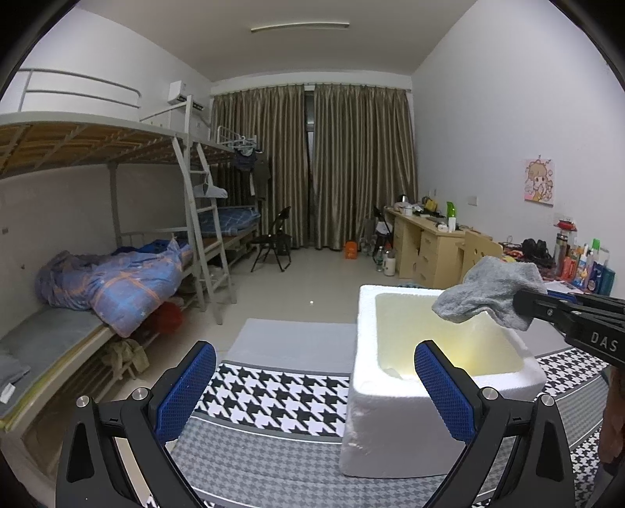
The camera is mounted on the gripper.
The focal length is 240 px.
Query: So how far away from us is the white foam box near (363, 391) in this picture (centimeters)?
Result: 14 cm
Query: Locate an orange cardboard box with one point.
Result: This image doesn't seem to have an orange cardboard box in it.
